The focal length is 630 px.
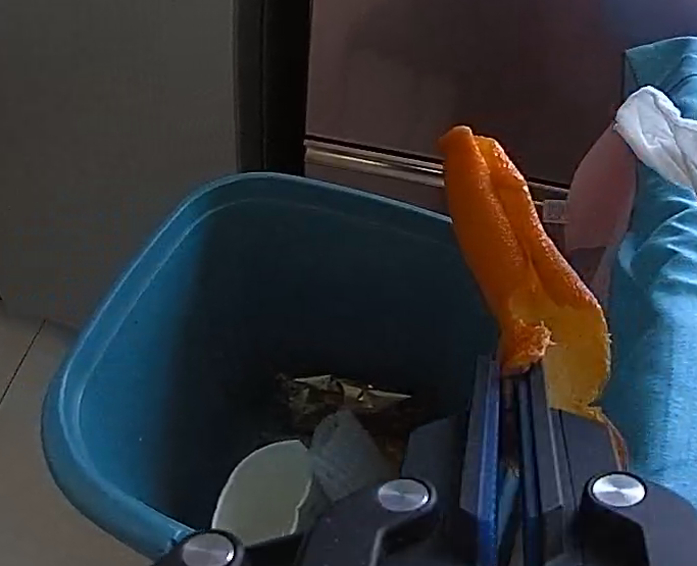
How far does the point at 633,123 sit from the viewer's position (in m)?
0.130

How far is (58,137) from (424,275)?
57.9cm

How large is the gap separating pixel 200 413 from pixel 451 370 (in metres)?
0.152

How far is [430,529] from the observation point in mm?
82

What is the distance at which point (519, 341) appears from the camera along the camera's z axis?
0.134m

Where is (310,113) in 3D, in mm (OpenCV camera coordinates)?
(-48, -196, 723)

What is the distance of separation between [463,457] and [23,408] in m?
1.065

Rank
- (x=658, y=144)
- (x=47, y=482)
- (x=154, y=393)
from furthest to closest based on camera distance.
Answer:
(x=47, y=482)
(x=154, y=393)
(x=658, y=144)

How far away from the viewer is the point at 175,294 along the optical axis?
0.318 meters

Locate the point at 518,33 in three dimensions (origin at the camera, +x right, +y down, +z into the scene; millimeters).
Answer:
(168, -255, 589)

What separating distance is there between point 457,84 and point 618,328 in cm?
47.7

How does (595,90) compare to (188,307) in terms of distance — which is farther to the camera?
(595,90)

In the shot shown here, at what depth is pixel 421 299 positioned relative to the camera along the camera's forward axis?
1.115 feet

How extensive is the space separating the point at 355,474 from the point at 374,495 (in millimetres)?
281

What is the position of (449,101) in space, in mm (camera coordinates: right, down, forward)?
(109, -201, 670)

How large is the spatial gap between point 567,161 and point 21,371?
37.53 inches

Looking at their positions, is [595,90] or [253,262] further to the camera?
[595,90]

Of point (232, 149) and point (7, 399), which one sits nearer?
point (232, 149)

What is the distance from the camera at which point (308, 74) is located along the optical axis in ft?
2.341

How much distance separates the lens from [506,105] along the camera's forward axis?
0.654 metres

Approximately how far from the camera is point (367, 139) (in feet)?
2.410

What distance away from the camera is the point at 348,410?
15.38 inches

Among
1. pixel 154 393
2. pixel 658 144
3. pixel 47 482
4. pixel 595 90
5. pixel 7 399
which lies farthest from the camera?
pixel 7 399
